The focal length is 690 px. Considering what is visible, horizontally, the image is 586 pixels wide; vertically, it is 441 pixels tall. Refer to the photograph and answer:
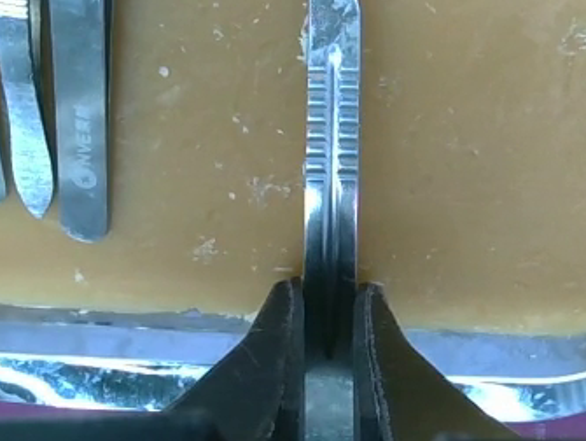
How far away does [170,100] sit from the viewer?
0.130 metres

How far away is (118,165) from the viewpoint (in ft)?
0.451

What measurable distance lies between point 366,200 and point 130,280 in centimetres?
5.5

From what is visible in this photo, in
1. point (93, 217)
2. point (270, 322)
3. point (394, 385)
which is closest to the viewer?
point (394, 385)

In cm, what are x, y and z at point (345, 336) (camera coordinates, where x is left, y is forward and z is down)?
(-1.0, 13.4, 2.3)

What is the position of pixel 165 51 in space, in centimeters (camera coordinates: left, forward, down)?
(2.3, 12.5, -3.0)

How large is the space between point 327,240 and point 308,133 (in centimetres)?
2.2

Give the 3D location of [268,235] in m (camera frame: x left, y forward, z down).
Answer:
(0.005, 0.144, 0.003)

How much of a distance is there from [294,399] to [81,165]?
7.1 centimetres

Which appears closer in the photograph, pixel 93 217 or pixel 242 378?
pixel 242 378

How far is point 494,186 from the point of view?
0.446 feet

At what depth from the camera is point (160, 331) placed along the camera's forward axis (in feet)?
0.498

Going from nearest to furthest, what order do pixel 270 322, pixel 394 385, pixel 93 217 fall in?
pixel 394 385 → pixel 270 322 → pixel 93 217

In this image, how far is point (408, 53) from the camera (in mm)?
122

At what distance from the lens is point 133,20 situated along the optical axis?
122mm

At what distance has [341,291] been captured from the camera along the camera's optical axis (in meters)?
0.136

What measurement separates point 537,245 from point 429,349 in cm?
3.4

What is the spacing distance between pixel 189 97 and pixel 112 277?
0.153 feet

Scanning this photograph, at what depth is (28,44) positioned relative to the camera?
0.121m

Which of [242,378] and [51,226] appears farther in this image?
[51,226]

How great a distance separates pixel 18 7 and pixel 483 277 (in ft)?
0.341

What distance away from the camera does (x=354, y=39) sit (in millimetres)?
120

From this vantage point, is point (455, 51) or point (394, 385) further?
point (455, 51)
